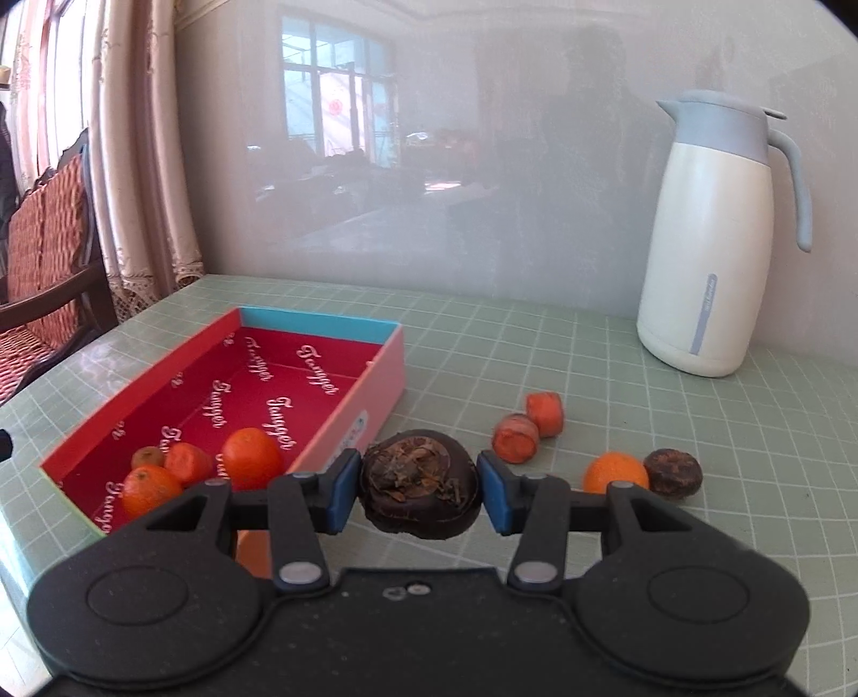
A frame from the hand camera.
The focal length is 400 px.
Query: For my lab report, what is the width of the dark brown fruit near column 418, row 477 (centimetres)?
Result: ~3.5 centimetres
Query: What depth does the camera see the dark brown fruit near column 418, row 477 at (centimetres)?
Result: ~11.2 centimetres
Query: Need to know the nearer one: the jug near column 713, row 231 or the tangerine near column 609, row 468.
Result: the tangerine
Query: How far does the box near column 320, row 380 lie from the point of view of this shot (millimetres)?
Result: ~339 millimetres
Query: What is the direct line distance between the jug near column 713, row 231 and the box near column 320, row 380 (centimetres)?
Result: ~36.8 centimetres
